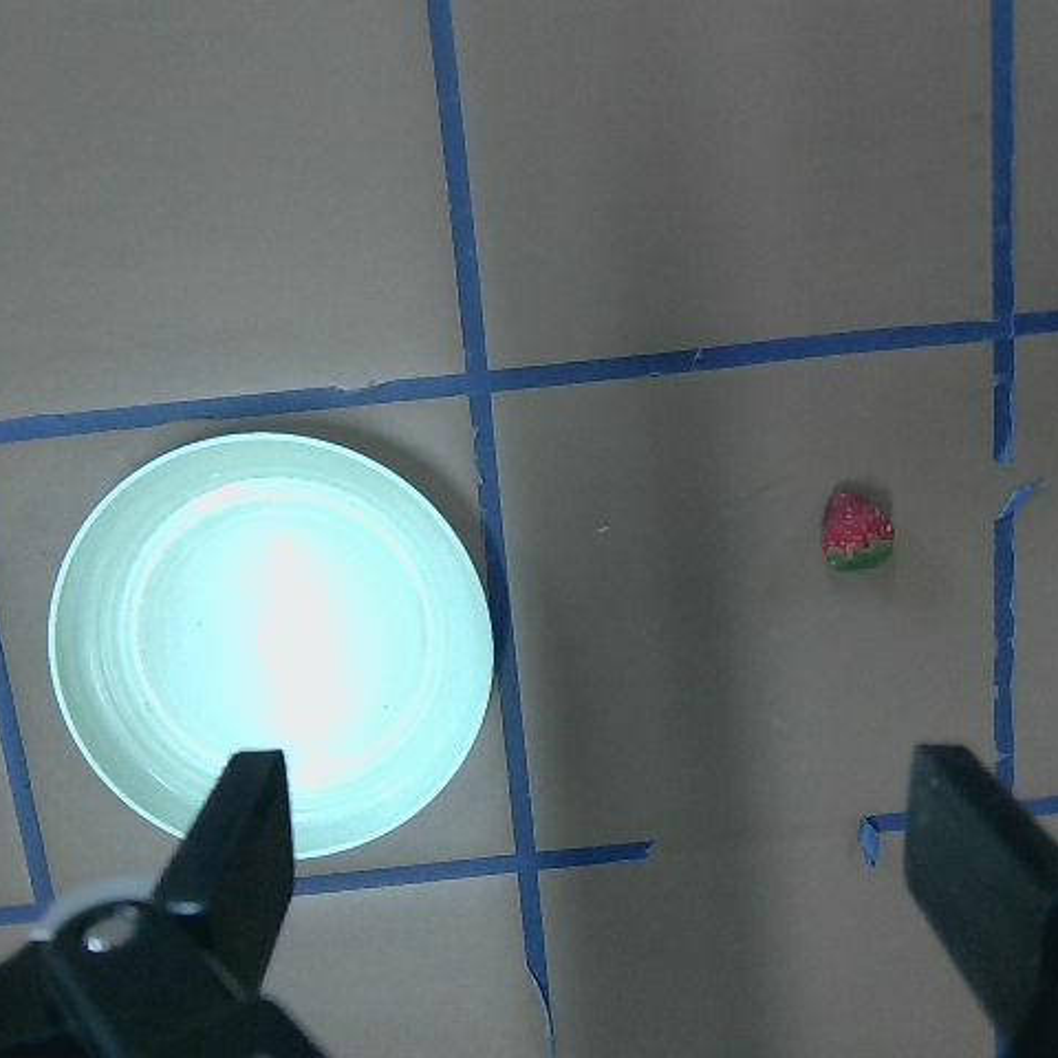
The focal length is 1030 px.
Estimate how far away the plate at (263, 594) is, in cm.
45.7
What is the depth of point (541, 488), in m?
0.472
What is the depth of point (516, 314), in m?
0.456
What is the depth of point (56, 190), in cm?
44.0
